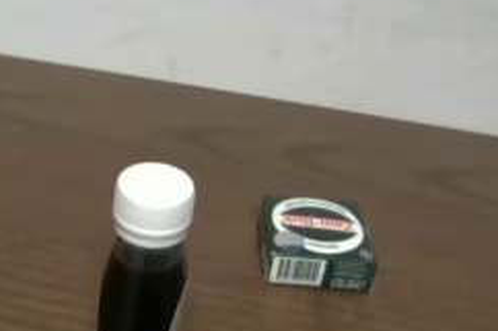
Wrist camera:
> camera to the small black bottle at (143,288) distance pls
25.8 centimetres.
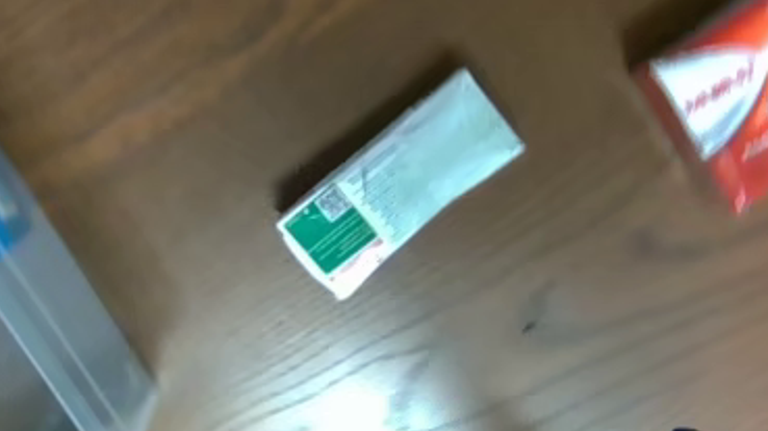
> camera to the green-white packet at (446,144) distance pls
32.7 centimetres.
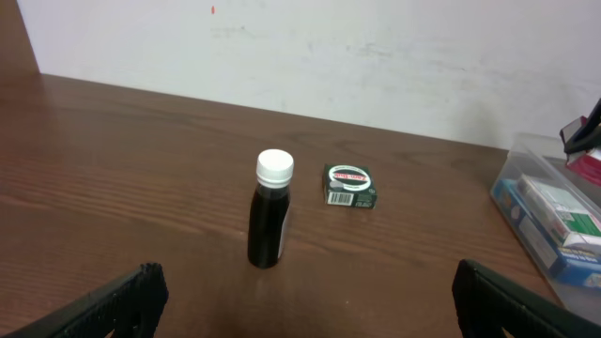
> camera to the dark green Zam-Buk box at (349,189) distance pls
38.1 centimetres.
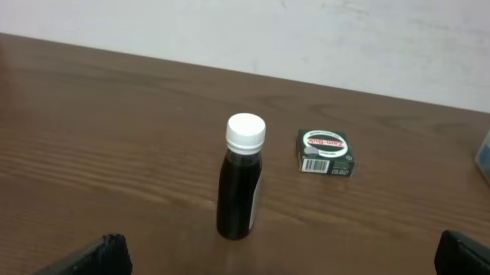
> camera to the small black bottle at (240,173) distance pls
25.8 centimetres.
